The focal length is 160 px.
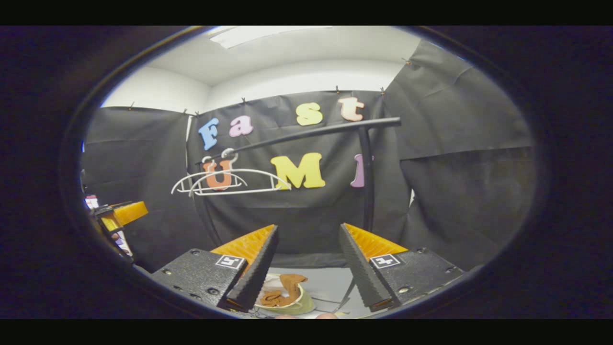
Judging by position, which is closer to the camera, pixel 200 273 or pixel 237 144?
pixel 200 273

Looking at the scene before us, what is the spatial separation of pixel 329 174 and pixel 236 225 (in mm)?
848

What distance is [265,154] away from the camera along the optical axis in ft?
3.653

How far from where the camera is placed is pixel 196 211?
102.8 centimetres

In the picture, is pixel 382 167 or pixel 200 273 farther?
pixel 382 167

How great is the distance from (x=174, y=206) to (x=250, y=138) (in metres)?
0.901

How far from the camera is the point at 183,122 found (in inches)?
36.46

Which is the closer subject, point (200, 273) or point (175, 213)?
point (200, 273)

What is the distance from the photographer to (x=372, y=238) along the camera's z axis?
0.376 ft

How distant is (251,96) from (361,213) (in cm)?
141.7

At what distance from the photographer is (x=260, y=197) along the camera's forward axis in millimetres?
1146

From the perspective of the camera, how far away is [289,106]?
1.064m

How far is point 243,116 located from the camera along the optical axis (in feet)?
3.436

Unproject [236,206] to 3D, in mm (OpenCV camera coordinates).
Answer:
(-504, 167, 1135)

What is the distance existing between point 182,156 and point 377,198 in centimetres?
153.5

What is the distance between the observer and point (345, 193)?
3.626 ft

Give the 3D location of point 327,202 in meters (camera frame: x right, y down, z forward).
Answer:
(0.181, 0.125, 1.126)

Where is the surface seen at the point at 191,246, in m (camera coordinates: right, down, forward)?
(-0.971, 0.583, 1.035)

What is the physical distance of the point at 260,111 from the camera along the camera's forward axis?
106.9cm

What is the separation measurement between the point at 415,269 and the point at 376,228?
1137 mm

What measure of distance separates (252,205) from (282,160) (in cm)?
44.4
